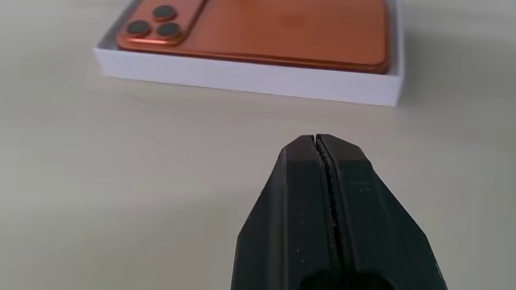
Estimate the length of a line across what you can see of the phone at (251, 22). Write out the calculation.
Physical size ≈ 15.4 cm
Endpoints: (132, 12), (389, 35)
Size in the image = √((389 − 132)² + (35 − 12)²) = 258 px
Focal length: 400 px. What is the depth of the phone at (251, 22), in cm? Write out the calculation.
Distance = focal length × physical size / size in the image = 400 × 15.4 / 258 = 23.9 cm
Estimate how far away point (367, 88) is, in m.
0.210
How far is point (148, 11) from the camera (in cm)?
24.5
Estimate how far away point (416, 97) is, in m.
0.219
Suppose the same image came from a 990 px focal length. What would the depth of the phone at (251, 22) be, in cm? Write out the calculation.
Distance = focal length × physical size / size in the image = 990 × 15.4 / 258 = 59.1 cm
